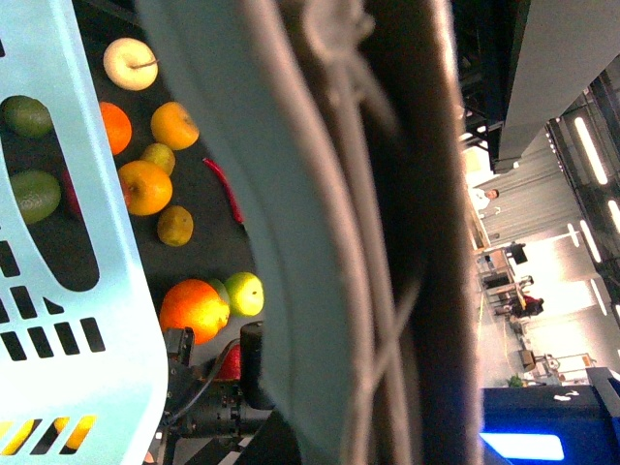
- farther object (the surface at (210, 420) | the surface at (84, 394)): surface at (210, 420)
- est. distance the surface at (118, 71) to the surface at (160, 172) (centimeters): 20
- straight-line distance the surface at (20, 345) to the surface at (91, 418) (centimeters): 6
